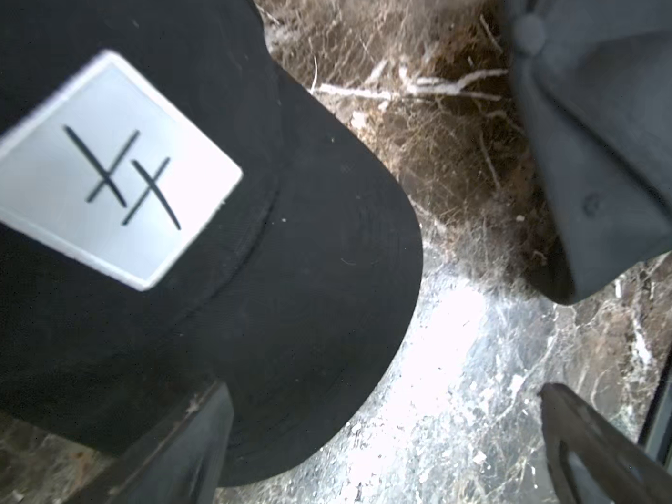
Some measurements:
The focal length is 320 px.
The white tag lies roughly 10.6 centimeters from the fingertips.
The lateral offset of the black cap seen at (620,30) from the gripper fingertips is 9.7 centimeters right.
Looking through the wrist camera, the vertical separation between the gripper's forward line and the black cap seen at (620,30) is 9.3 centimeters up.
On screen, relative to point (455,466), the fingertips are higher.
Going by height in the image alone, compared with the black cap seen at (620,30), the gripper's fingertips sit lower.
